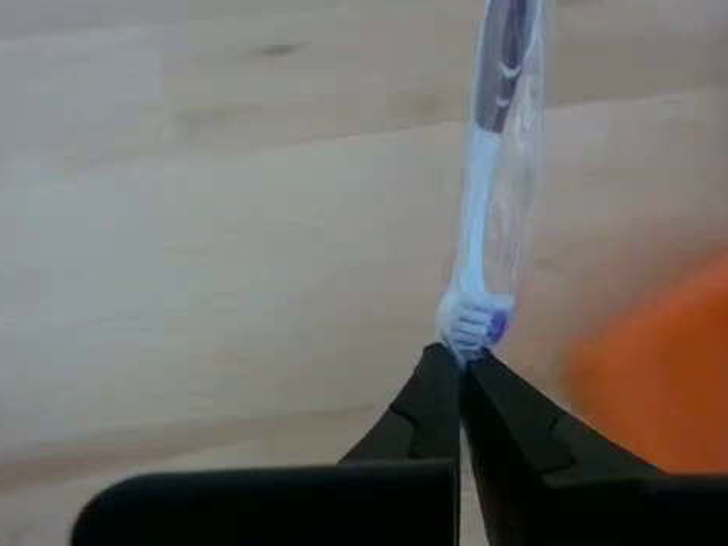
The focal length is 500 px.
Where along the depth axis is point column 313, row 301, counting from the camera? around 0.168 m
For this image, determine the depth of point column 562, row 358. around 0.171 m
Next, the distance between point column 313, row 301 and point column 377, row 330. around 0.023 m
